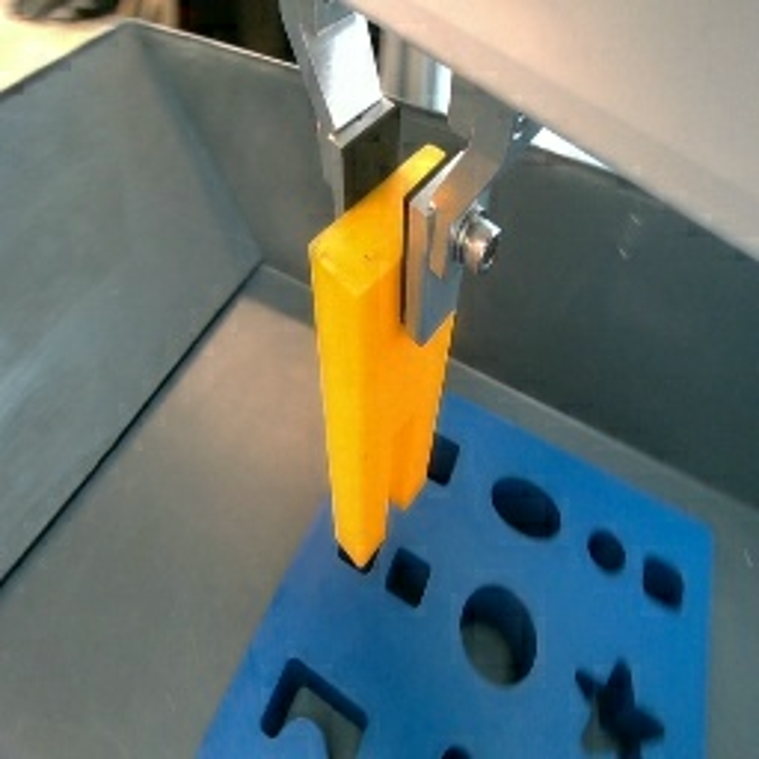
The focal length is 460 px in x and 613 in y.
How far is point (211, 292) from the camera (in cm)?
44.6
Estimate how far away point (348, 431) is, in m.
0.17
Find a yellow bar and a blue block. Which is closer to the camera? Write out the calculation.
Yellow bar: at (380, 389), depth ~ 16.4 cm
Blue block: at (594, 588), depth ~ 27.3 cm
Depths: 16.4 < 27.3
Closer: yellow bar
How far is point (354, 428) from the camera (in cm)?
16.9
